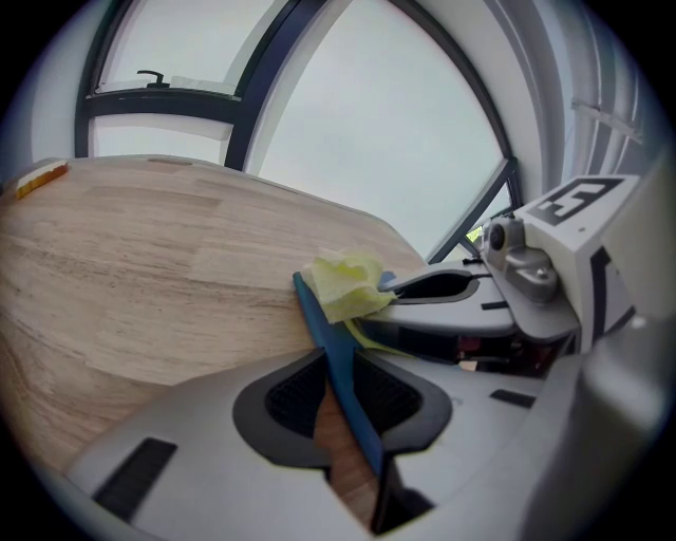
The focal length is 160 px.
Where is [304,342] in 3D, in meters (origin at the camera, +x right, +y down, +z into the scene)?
(-0.024, 0.055, 0.112)

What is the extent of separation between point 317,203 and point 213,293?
0.315 m

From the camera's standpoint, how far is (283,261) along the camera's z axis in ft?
0.544

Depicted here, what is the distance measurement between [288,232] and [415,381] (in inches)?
8.26

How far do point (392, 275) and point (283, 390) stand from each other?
0.196m

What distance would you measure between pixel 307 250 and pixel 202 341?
5.87 inches

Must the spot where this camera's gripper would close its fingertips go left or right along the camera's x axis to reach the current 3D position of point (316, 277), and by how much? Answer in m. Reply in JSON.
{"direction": "left", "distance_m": 0.023}

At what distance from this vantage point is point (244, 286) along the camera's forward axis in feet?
0.399

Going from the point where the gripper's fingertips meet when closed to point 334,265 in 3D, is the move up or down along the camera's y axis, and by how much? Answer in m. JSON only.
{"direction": "up", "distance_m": 0.056}

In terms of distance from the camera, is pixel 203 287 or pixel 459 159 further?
pixel 459 159

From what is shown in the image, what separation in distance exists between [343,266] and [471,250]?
6.749 ft

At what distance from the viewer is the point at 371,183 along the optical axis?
2.642 feet

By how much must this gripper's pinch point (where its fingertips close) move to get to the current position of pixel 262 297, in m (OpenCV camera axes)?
(-0.069, -0.030, 0.013)

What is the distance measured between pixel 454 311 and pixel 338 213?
1.110 feet

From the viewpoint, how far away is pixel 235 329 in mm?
94

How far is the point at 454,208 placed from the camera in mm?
1074

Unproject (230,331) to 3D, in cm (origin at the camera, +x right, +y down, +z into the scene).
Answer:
(-7.1, 4.2, 9.2)

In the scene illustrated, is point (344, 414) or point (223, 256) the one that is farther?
point (223, 256)

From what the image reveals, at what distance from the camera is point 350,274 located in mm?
113

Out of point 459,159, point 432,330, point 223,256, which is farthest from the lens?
point 459,159

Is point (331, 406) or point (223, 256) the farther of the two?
point (223, 256)

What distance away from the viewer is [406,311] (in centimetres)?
9.2

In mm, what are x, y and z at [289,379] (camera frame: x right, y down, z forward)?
(-23, 55, 68)

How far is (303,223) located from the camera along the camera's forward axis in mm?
252

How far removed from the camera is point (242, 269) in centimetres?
13.2

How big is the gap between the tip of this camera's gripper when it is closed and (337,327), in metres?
0.017

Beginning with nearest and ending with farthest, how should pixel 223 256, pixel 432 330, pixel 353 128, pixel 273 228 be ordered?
1. pixel 432 330
2. pixel 223 256
3. pixel 273 228
4. pixel 353 128
